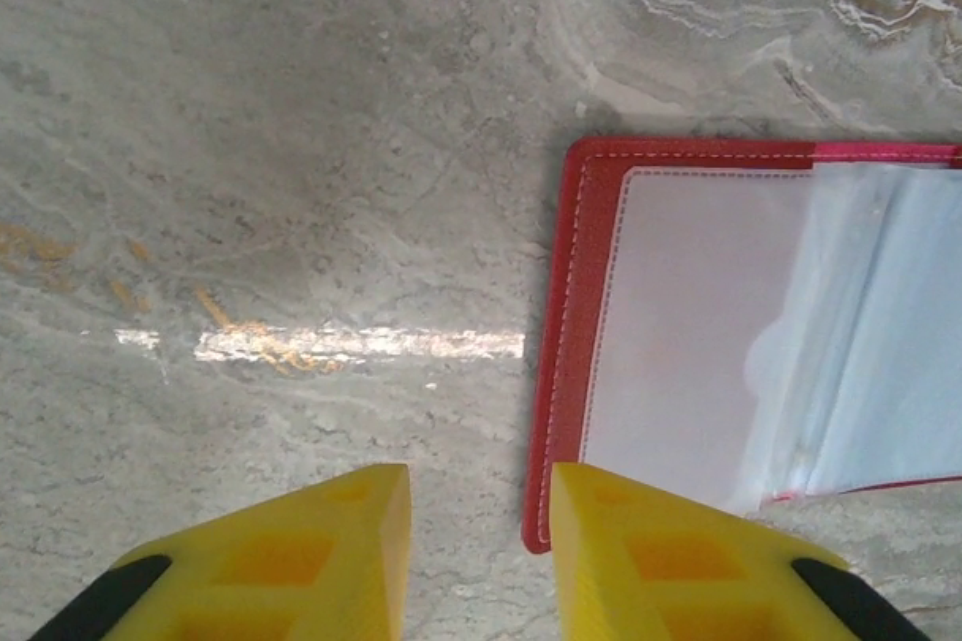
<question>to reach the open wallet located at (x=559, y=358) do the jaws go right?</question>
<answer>yes</answer>
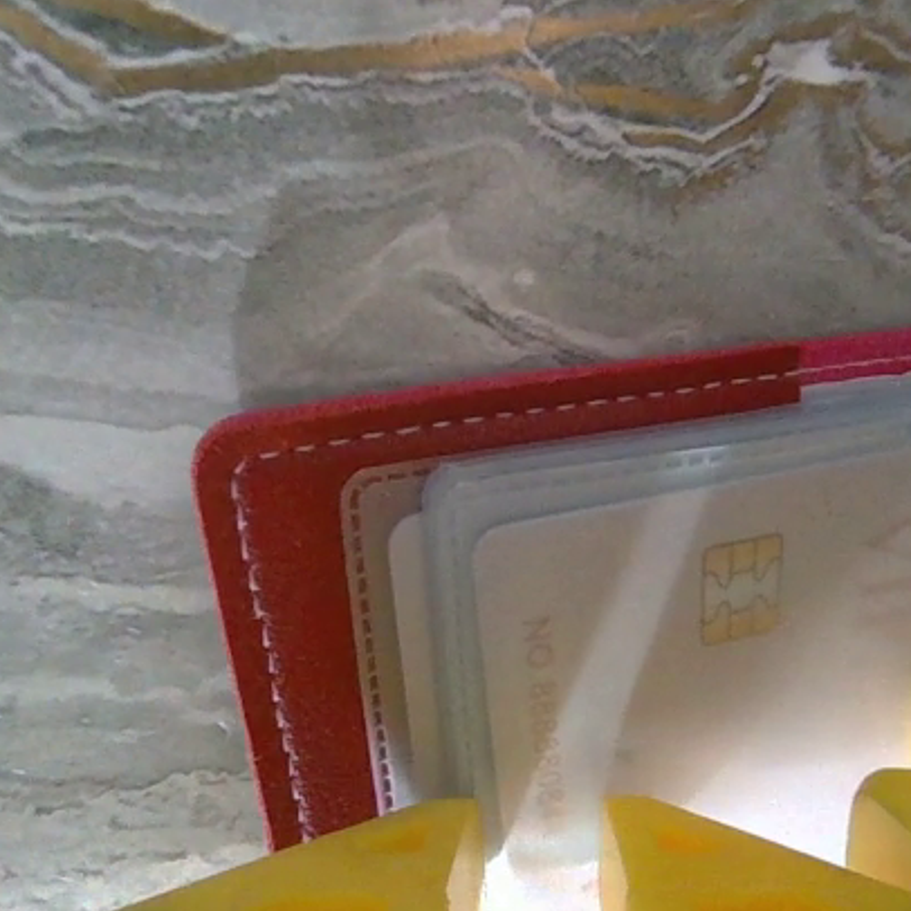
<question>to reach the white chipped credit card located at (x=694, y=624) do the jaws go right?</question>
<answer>yes</answer>
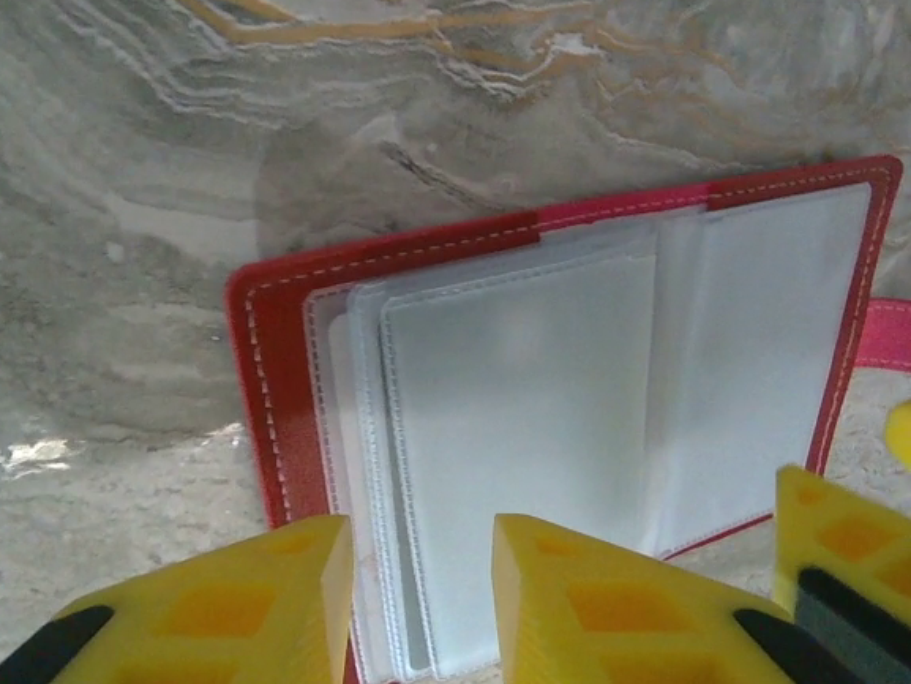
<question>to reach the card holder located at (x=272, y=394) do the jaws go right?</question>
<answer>no</answer>
